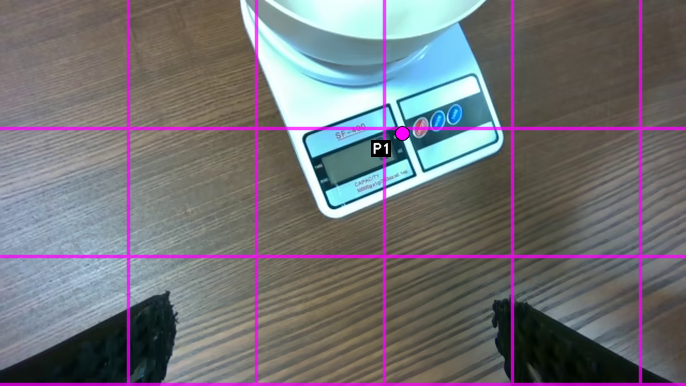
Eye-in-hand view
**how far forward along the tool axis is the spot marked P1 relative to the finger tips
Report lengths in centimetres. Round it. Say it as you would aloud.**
seventeen centimetres

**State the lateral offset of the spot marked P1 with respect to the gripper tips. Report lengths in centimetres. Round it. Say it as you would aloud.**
right: four centimetres

